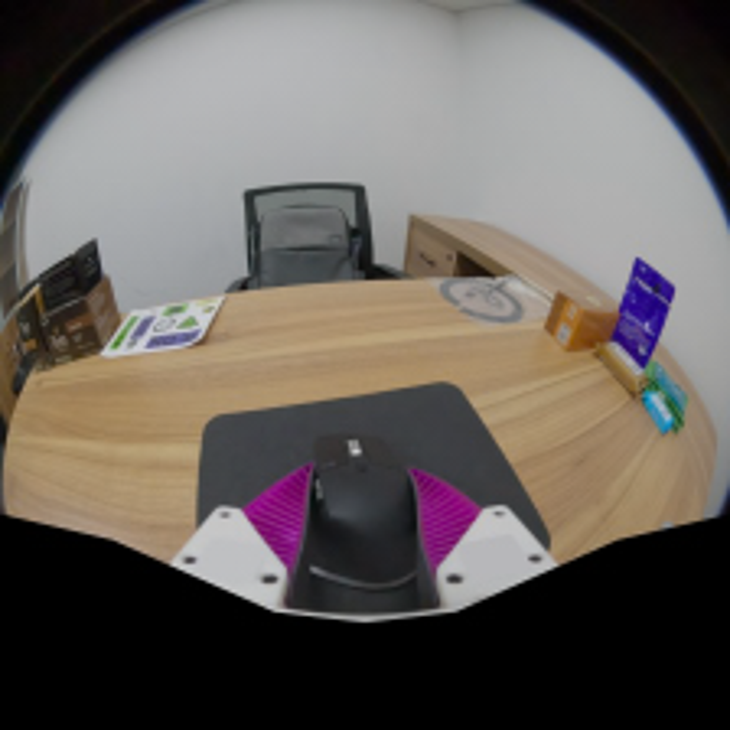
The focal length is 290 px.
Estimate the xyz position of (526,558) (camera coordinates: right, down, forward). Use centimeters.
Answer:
(5.1, 6.2, 6.3)

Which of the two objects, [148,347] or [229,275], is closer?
[148,347]

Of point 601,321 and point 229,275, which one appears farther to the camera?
point 229,275

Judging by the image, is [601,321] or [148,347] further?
[601,321]

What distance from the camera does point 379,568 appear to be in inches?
5.24

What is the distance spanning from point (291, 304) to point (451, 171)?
152.7 centimetres

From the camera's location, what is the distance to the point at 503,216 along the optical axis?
116.8 cm

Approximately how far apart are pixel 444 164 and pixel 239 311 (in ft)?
5.112

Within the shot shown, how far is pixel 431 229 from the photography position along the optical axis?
3.311 feet

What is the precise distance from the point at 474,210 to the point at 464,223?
354 millimetres

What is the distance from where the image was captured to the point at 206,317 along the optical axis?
365mm

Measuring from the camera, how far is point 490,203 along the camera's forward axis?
4.035 feet

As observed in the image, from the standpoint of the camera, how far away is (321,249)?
788mm

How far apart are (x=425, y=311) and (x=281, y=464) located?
1.013 ft

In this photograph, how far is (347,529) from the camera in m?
0.127

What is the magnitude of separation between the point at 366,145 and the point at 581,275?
1.203 metres

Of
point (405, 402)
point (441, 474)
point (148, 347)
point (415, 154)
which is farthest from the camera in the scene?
point (415, 154)

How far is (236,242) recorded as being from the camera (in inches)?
51.83

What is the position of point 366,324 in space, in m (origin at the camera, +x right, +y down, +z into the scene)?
(0.002, -0.053, 0.378)

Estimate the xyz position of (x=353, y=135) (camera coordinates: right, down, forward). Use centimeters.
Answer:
(-6.1, -118.0, 111.4)

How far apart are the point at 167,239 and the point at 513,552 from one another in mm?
1733

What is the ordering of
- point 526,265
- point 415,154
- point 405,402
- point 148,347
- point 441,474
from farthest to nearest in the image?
point 415,154 > point 526,265 > point 148,347 > point 405,402 > point 441,474

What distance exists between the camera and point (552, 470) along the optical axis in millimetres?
209
